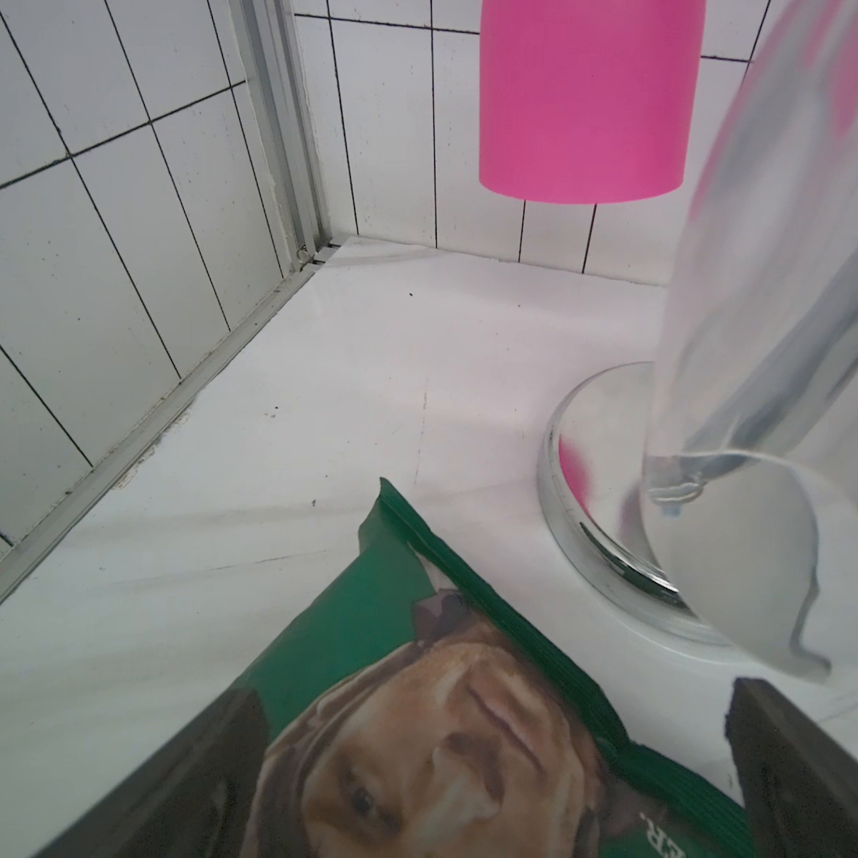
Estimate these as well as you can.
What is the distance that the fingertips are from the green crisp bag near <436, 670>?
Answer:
about 3.8 centimeters
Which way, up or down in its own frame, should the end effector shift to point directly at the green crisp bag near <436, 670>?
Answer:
down
